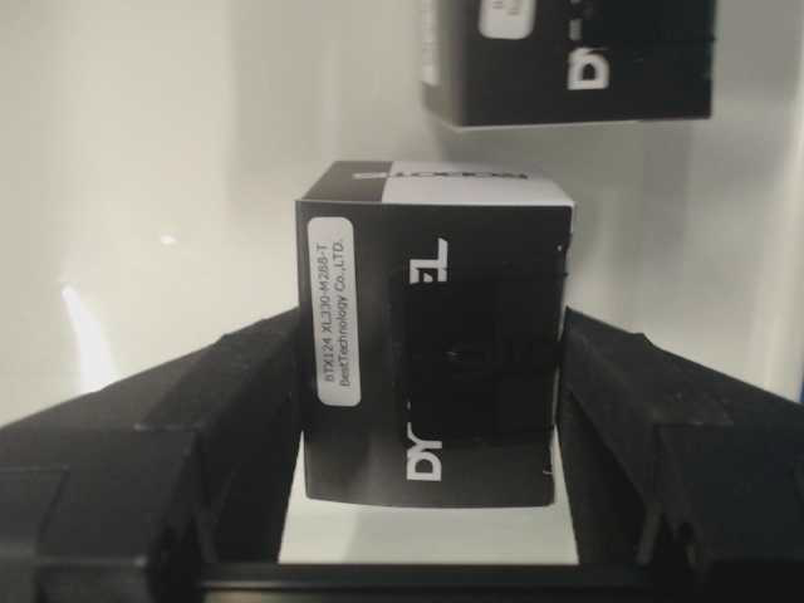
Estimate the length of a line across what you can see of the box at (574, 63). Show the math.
True span ≈ 6.0 cm
Edge pixels: (422, 63), (711, 63)
Apparent span = 711 - 422 = 289 px
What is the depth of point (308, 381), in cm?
14.7
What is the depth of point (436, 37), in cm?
16.2
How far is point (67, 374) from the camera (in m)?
0.206
